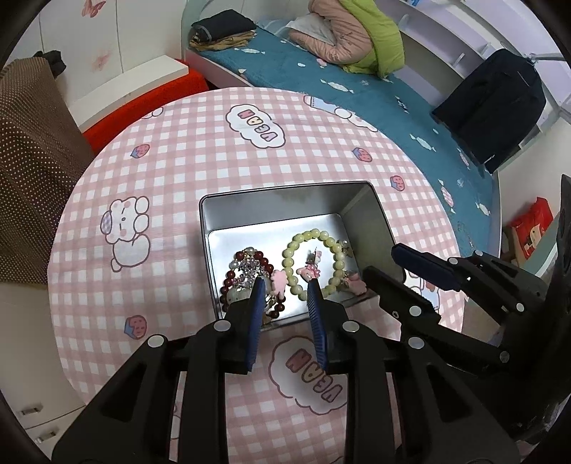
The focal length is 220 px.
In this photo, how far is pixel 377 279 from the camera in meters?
0.128

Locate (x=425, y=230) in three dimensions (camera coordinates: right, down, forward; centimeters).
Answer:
(20.0, 0.2, 26.9)

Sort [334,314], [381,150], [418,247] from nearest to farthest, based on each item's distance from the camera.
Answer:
[334,314] → [418,247] → [381,150]

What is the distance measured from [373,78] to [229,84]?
87.3cm

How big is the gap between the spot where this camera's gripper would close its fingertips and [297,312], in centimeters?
7.3

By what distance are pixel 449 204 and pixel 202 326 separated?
96.7 centimetres

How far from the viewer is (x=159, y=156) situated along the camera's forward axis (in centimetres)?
21.8

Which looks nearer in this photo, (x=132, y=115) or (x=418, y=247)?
(x=418, y=247)

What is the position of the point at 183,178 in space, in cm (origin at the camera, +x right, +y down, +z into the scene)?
(-11.2, -5.6, 21.6)

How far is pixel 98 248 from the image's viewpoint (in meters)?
0.164

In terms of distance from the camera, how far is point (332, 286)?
20.5cm

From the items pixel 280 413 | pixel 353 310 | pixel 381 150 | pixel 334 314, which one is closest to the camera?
pixel 334 314

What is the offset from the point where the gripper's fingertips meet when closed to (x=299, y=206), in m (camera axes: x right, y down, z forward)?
(0.013, -0.055, 0.067)

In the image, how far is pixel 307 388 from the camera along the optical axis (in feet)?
0.539

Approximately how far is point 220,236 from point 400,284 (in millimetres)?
158

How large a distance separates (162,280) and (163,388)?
0.143 meters

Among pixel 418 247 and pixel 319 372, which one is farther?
pixel 418 247

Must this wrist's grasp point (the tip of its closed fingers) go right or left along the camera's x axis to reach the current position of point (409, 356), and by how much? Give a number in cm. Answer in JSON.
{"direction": "right", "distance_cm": 4.4}

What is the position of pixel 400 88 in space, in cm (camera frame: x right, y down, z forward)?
(78.3, -96.3, 111.4)

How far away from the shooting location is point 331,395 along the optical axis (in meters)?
0.165

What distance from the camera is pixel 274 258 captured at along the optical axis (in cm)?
20.5

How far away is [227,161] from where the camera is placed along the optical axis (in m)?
0.236

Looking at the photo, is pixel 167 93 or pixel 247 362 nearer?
pixel 247 362

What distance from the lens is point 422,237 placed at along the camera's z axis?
10.32 inches

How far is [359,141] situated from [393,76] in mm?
1491

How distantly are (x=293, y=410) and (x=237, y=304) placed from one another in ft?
0.481

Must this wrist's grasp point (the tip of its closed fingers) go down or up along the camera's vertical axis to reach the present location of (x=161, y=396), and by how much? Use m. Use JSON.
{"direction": "down", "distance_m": 0.018}
